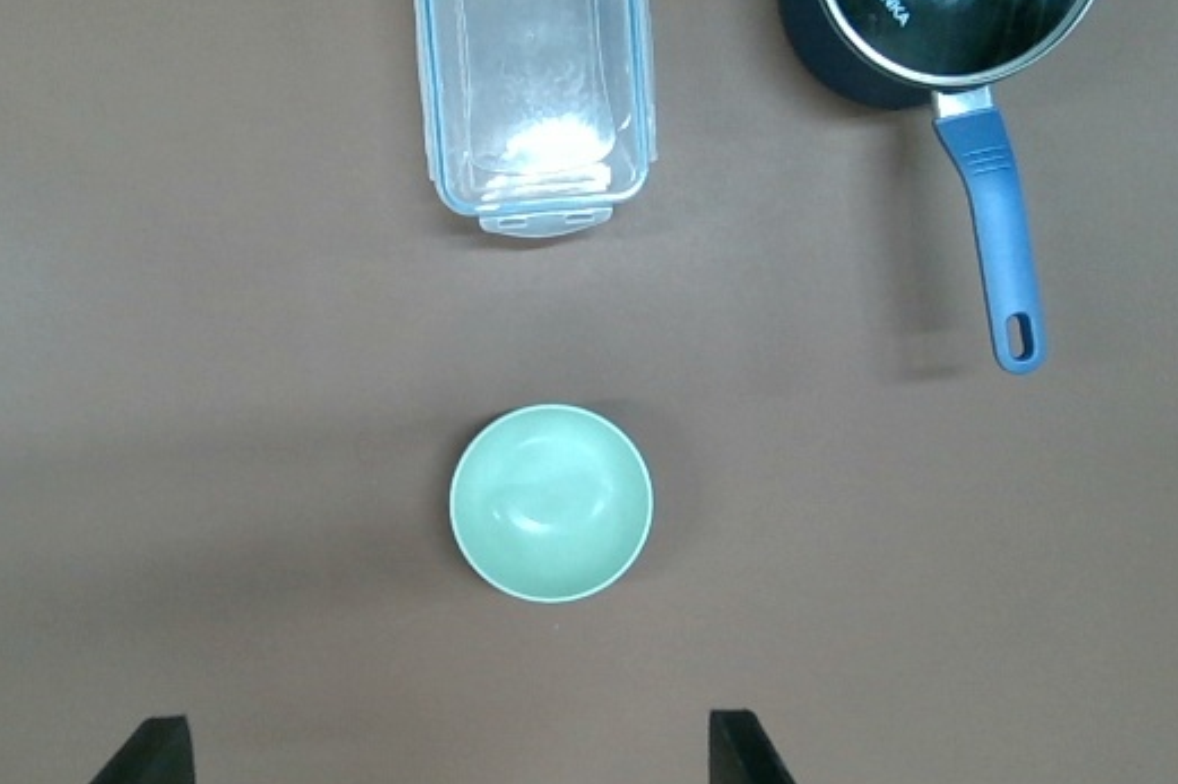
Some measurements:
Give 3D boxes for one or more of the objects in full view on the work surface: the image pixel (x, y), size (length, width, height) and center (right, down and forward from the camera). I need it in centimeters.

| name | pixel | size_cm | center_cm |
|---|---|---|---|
| mint green bowl | [550, 502] | [13.5, 13.3, 3.1] | [-2.8, 7.7, 61.6] |

